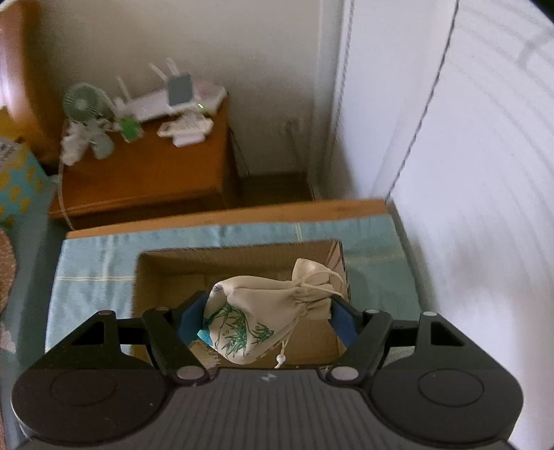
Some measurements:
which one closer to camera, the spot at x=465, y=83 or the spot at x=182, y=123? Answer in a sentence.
The spot at x=465, y=83 sits closer.
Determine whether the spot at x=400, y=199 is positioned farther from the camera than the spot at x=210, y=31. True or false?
False.
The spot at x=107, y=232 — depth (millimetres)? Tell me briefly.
Maybe 374 millimetres.
